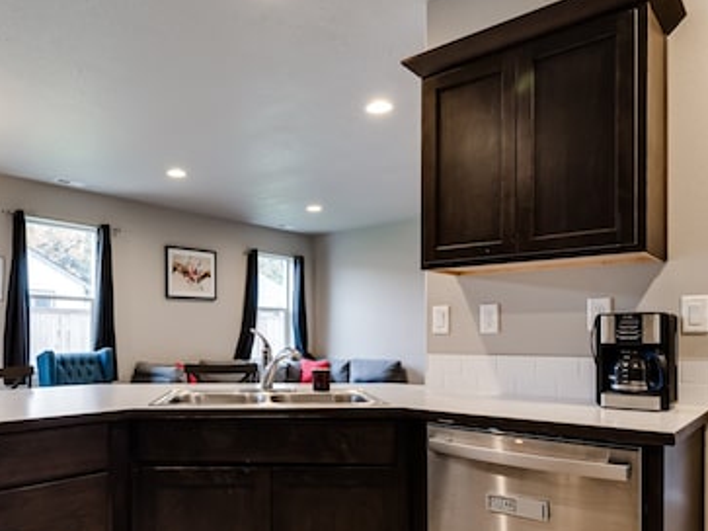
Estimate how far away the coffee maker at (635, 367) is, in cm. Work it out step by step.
Edge pixels: (634, 311), (634, 409)
Actual size ≈ 31.6 cm
Size in the image = 409 - 311 = 98 px
Focal length ≈ 610 px
Distance = focal length · actual size / size in the image = 610 · 31.6 / 98 = 196.7 cm
